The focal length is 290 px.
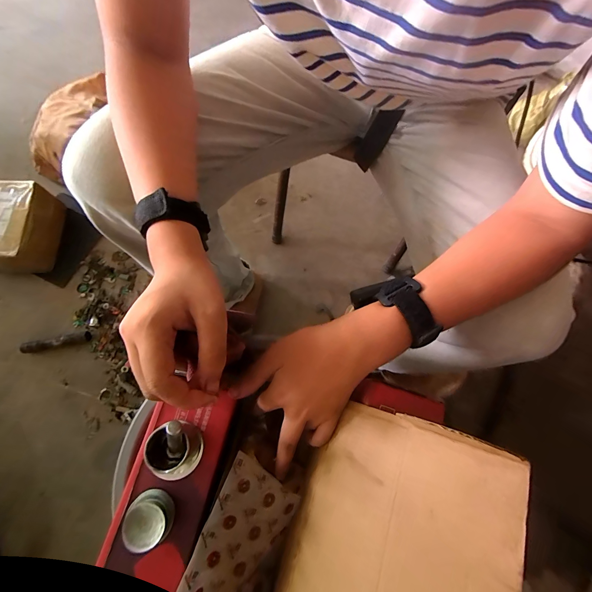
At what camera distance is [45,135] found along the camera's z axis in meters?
0.69

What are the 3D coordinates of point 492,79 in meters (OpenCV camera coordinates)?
(0.140, -0.154, 0.206)

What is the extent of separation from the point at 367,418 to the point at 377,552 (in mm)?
89

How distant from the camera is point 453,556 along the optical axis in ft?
0.58

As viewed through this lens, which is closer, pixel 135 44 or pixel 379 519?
pixel 379 519

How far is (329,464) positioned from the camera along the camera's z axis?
0.27 metres

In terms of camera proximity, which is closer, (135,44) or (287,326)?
(135,44)

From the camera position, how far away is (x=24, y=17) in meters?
0.92

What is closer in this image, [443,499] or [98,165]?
[443,499]

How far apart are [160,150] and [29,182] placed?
68.3cm

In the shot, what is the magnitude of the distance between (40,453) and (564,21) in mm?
1025

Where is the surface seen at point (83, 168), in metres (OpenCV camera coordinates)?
(-0.217, -0.131, 0.296)

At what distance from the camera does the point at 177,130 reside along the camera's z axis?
10.93 inches

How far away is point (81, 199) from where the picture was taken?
318mm

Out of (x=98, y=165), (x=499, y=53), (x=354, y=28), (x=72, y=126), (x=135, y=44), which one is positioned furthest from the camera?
(x=72, y=126)

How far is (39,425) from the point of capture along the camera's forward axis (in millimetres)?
666

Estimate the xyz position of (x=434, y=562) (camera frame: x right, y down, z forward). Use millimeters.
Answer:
(87, 168, 183)

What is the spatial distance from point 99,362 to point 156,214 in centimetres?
62.1

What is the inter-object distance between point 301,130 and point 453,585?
1.497 ft

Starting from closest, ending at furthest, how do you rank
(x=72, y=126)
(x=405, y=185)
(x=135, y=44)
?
1. (x=135, y=44)
2. (x=405, y=185)
3. (x=72, y=126)

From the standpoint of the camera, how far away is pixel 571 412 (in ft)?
3.46

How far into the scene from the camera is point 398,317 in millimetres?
239

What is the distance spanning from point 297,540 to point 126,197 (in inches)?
14.85
